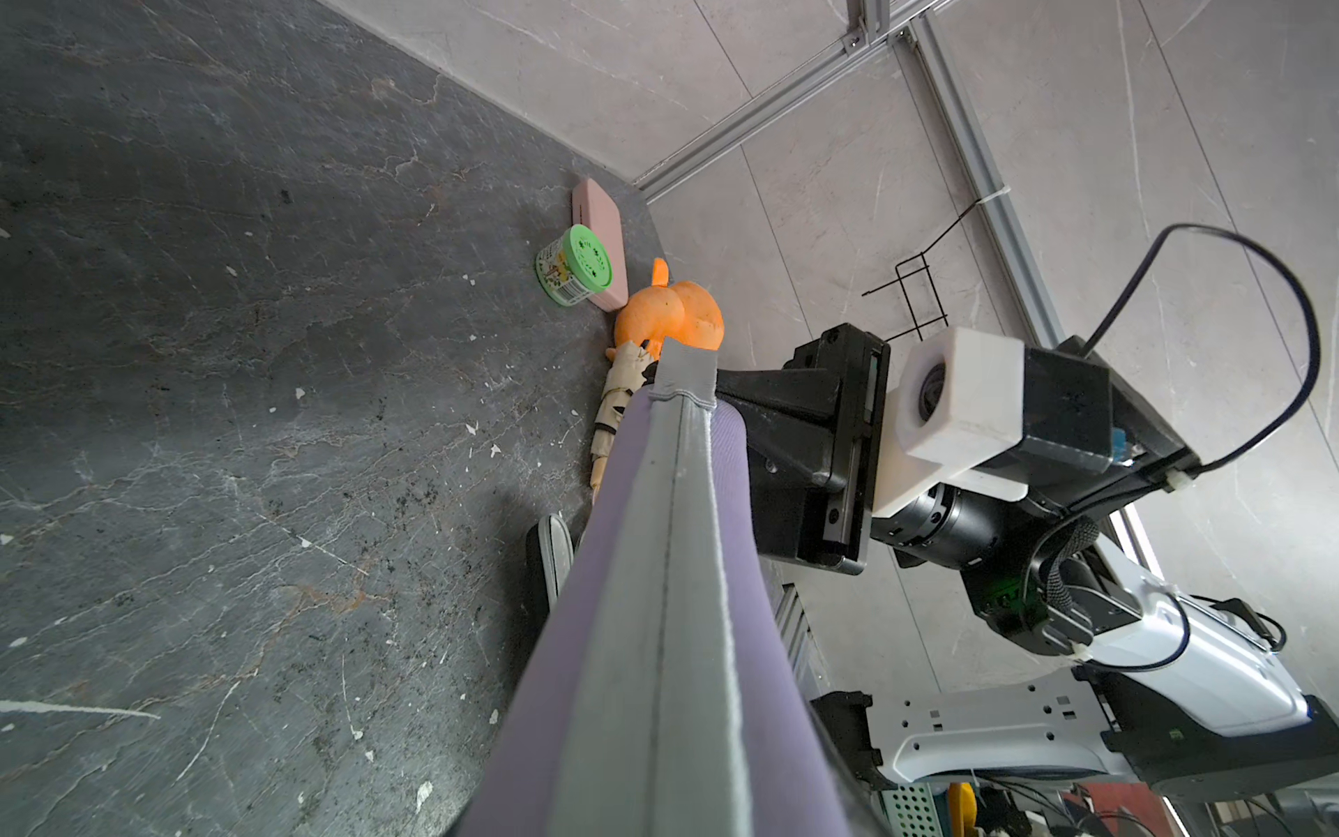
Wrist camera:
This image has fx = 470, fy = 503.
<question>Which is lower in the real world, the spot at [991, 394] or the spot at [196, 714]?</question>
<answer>spot at [196, 714]</answer>
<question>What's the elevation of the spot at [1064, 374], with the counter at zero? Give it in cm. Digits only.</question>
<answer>32</answer>
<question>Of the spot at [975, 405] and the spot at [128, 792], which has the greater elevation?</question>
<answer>spot at [975, 405]</answer>
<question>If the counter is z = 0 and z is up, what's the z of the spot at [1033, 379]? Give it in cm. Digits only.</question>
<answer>32</answer>
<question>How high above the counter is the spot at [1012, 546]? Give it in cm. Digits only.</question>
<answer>31</answer>
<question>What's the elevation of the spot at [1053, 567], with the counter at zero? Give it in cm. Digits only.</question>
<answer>32</answer>
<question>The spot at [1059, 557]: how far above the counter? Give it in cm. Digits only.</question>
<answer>32</answer>
